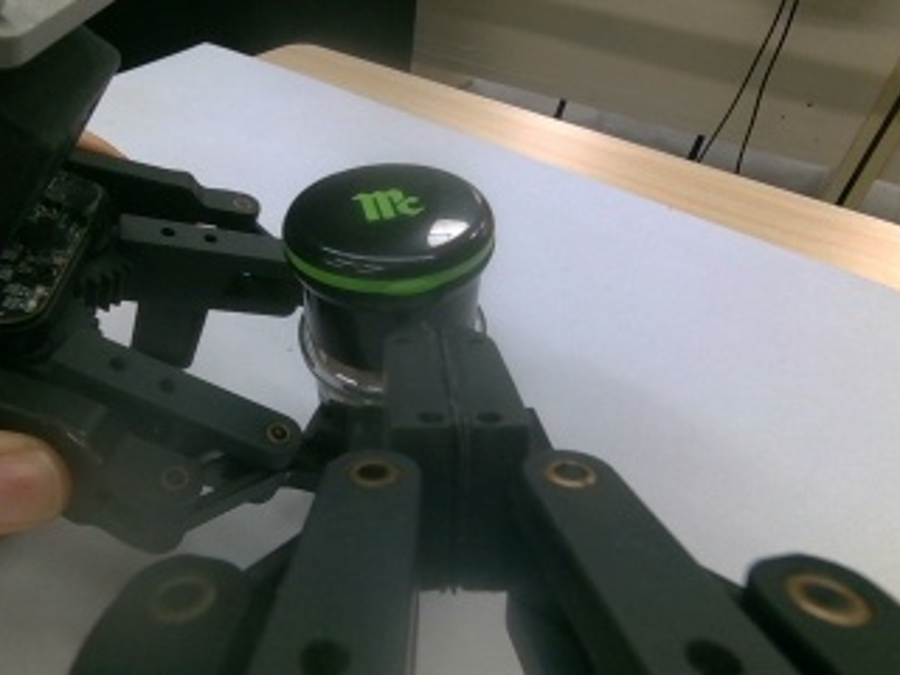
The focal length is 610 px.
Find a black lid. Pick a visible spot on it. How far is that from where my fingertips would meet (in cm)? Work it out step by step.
Where the fingertips would meet: pixel (427, 372), depth ≈ 11.2 cm
Black lid: pixel (389, 229), depth ≈ 11.5 cm
Ahead = object depth − fingertip depth = 11.5 − 11.2 = 0.3 cm
Right of the fingertips ≈ -0.7 cm
Down from the fingertips ≈ -2.7 cm
Distance = √(ahead² + right² + down²) = √(0.3² + (-0.7)² + (-2.7)²) = 2.8 cm
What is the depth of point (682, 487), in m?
0.19
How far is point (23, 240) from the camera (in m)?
0.10
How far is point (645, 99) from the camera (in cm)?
129.6
